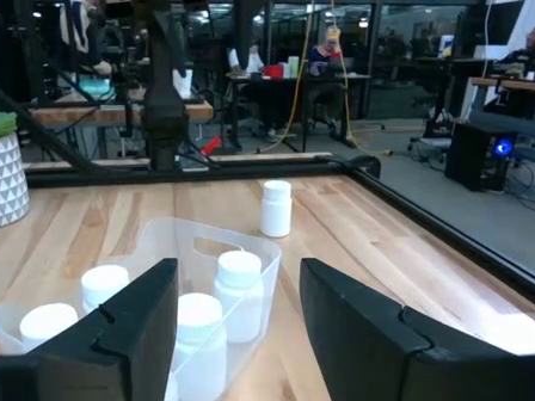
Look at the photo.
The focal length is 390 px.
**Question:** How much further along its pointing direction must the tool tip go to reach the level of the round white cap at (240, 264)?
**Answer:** 187 mm

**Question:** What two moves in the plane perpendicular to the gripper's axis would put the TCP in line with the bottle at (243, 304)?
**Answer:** 12 mm to the right / 101 mm down

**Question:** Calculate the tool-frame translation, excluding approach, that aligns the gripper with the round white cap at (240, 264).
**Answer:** 13 mm to the right / 93 mm down

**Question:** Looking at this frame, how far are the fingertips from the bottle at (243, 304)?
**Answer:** 173 mm

